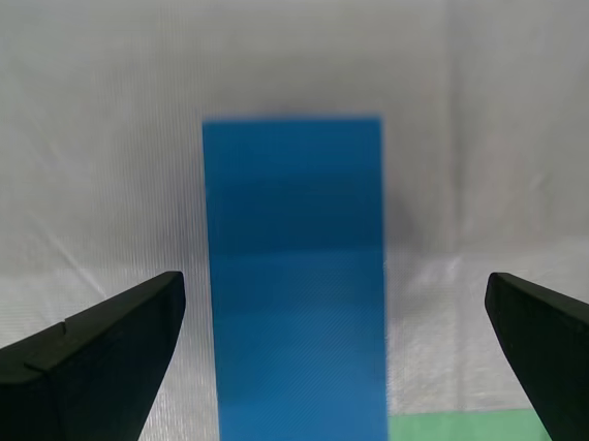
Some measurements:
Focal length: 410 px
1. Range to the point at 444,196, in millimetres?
127 millimetres
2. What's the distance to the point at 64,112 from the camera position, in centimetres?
11.7 centimetres
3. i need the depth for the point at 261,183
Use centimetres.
8.4 centimetres
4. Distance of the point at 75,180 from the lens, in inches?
4.7 inches
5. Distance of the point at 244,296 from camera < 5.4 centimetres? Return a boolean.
False
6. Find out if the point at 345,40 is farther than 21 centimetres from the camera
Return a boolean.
False
